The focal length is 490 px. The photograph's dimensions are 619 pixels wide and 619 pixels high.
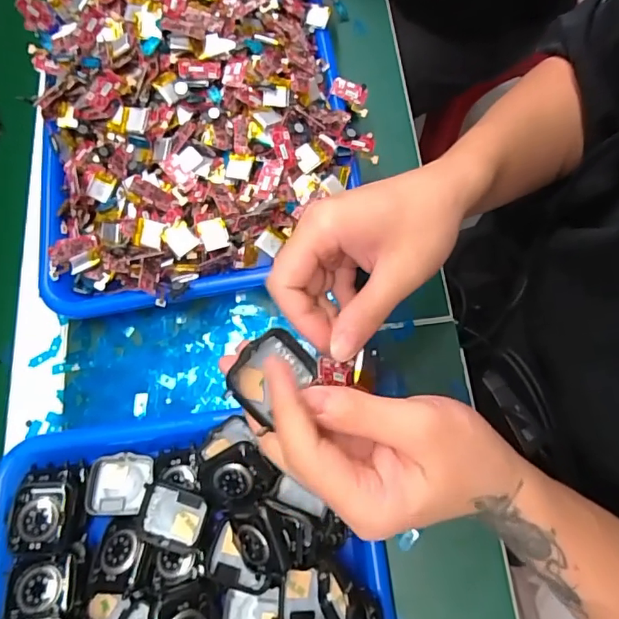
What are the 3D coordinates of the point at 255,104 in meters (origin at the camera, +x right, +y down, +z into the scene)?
(-0.041, -0.156, 0.361)

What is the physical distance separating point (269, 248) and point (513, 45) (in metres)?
0.559

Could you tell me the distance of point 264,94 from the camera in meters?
0.357

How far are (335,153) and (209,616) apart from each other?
0.318m

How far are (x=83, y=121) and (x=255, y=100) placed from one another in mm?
131

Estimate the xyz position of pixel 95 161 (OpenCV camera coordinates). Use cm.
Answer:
(-16.4, -11.5, 38.0)

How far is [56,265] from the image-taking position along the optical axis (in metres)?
0.377

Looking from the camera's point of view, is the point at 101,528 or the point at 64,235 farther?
the point at 64,235

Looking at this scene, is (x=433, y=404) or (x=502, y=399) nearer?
(x=433, y=404)

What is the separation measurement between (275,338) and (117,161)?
0.708 ft

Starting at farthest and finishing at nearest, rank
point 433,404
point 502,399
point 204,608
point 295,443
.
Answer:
1. point 502,399
2. point 204,608
3. point 433,404
4. point 295,443

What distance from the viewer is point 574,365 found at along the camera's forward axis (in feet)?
1.105

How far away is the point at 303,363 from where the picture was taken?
254mm

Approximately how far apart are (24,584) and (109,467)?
7.5 cm

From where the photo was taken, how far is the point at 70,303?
37.1 cm

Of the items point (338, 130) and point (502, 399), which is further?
point (502, 399)

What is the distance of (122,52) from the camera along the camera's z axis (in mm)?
362

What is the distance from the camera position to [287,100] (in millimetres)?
363

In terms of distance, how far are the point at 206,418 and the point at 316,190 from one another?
6.93 inches

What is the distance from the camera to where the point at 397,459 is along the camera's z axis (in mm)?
229

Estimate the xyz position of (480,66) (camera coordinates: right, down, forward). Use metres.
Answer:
(0.246, -0.350, 0.662)

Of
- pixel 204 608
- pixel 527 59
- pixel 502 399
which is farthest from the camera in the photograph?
pixel 527 59

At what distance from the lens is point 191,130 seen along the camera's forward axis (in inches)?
14.03
